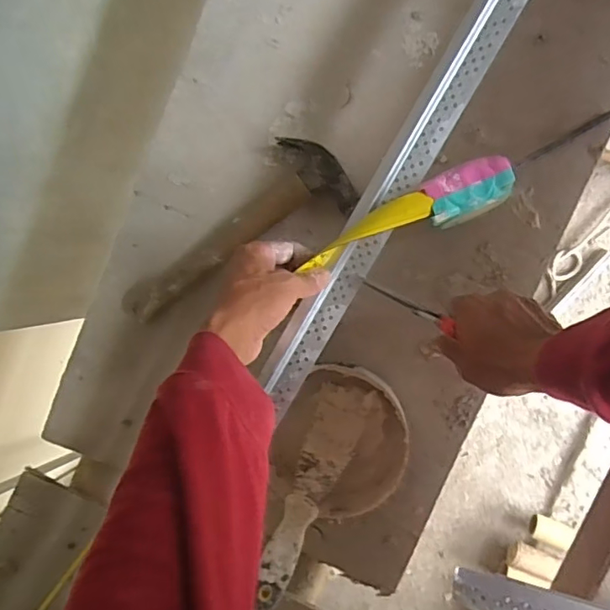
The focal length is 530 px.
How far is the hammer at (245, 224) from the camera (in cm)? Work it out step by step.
Edge pixels: (124, 297), (350, 179)
Real size across the view ≈ 25.6 cm
Size in pixels = √((350 − 124)² + (297 − 179)²) = 255 px
Distance from the camera = focal length × real size / size in pixels = 530 × 25.6 / 255 = 53.2 cm
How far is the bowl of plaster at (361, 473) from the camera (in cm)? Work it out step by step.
Edge pixels: (341, 364), (341, 519)
Real size across the view ≈ 15.2 cm
Size in pixels = 519 − 364 = 155 px
Distance from the camera = focal length × real size / size in pixels = 530 × 15.2 / 155 = 52.0 cm
